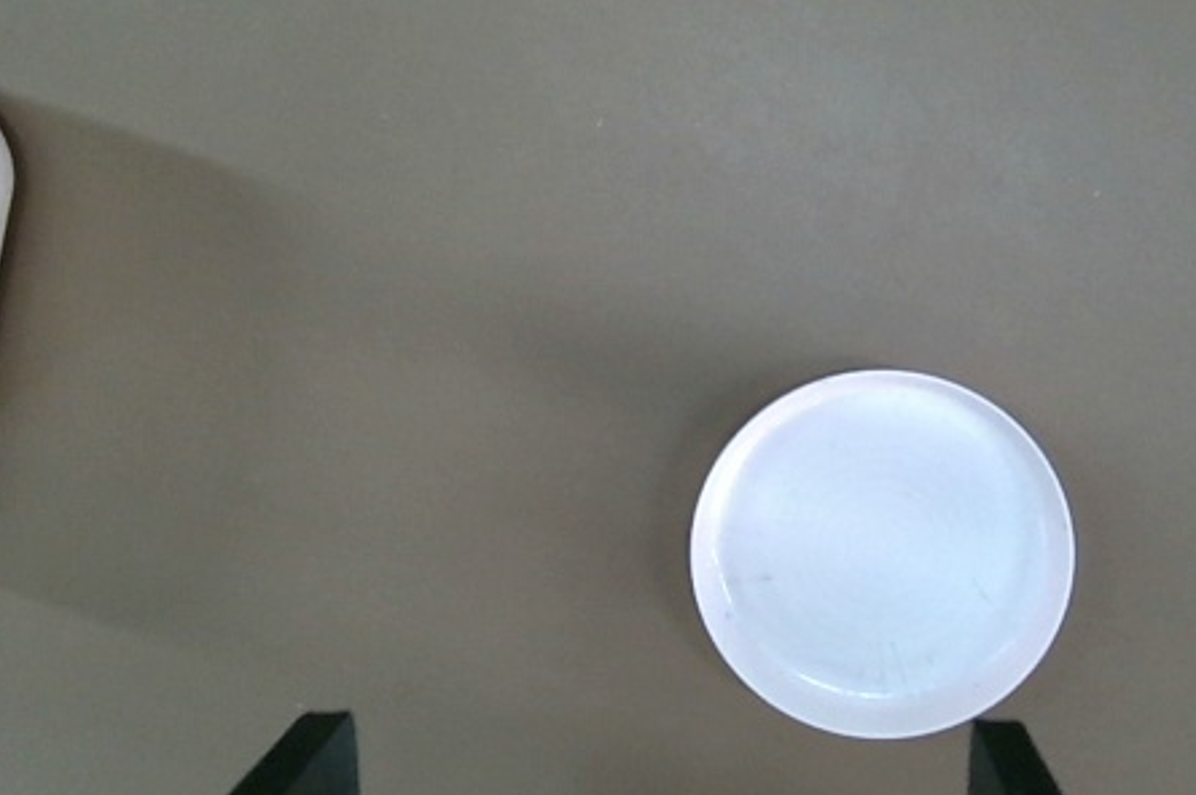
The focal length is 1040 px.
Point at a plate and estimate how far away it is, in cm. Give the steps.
Pixel: (882, 551)
Endpoints: (692, 554), (1073, 554)
Apparent size = 1073 - 692 = 381 px
True size: about 18.3 cm
Depth = focal length * true size / apparent size = 1040 * 18.3 / 381 = 50.0 cm
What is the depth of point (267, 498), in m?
0.542
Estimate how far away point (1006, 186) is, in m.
0.493
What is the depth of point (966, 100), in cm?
49.0
